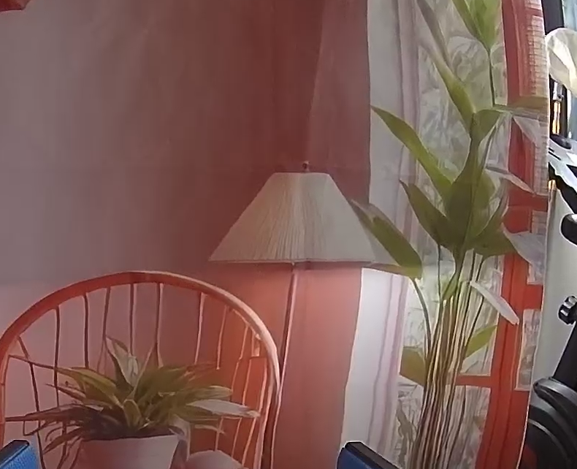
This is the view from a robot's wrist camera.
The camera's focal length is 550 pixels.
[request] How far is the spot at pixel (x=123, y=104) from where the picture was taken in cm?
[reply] Approx. 63.7 cm
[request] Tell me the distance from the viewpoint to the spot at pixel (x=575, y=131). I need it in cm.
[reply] Approx. 151.5 cm
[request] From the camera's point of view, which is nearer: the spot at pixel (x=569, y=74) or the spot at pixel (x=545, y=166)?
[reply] The spot at pixel (x=545, y=166)
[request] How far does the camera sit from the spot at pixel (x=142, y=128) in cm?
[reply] Approx. 65.0 cm
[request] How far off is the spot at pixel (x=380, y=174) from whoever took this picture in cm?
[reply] Approx. 79.0 cm
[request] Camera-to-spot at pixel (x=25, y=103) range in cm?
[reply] Approx. 58.8 cm
